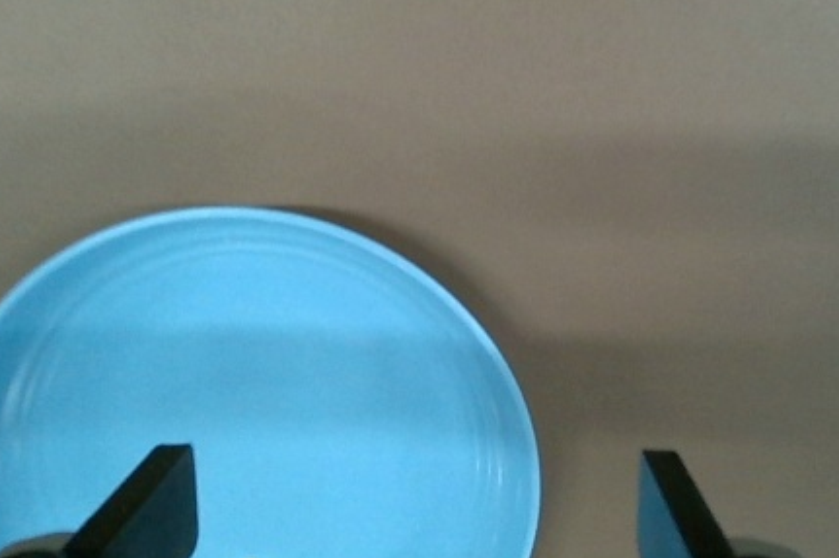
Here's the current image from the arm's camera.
Q1. Robot, is the light blue plate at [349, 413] under 7 inches from your finger tips?
A1. yes

